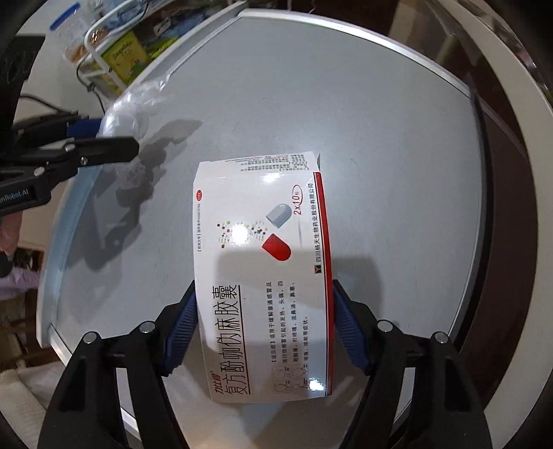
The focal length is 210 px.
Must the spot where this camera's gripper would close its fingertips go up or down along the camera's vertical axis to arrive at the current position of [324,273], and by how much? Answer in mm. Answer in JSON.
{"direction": "up", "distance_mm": 18}

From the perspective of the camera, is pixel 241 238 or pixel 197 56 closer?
pixel 241 238

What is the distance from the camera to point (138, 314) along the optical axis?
0.420 ft

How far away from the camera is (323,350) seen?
0.088 metres

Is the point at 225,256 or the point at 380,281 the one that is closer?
the point at 225,256

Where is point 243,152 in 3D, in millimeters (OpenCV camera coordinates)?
(-16, -56, 141)

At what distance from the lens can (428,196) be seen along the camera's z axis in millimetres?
122

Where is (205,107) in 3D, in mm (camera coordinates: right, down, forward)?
(-52, -106, 153)

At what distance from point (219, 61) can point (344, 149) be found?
0.161 metres

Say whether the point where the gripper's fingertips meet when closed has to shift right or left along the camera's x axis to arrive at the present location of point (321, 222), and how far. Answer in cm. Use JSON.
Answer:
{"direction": "right", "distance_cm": 2.4}

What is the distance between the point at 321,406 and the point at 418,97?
0.277 metres

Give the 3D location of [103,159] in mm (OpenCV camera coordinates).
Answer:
(-93, -42, 90)

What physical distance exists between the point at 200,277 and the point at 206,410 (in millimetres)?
111

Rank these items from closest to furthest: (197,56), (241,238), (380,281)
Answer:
(241,238) → (380,281) → (197,56)

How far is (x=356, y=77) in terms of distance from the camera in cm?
14.6

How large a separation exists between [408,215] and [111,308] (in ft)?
0.764

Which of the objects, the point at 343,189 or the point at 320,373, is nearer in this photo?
the point at 320,373

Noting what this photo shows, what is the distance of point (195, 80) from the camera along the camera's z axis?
0.534 ft

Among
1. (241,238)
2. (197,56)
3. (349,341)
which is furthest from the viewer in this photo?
(197,56)

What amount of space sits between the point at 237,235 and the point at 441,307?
148 mm

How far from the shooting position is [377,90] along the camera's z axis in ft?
0.465

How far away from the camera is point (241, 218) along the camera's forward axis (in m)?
0.098

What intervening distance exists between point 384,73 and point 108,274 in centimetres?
31.6

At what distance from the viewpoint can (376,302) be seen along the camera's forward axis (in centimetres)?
11.5

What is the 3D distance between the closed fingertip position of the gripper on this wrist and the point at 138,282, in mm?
94

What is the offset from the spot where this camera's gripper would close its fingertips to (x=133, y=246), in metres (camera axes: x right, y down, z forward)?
(-0.101, -0.026, 0.008)

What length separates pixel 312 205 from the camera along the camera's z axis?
0.099 m
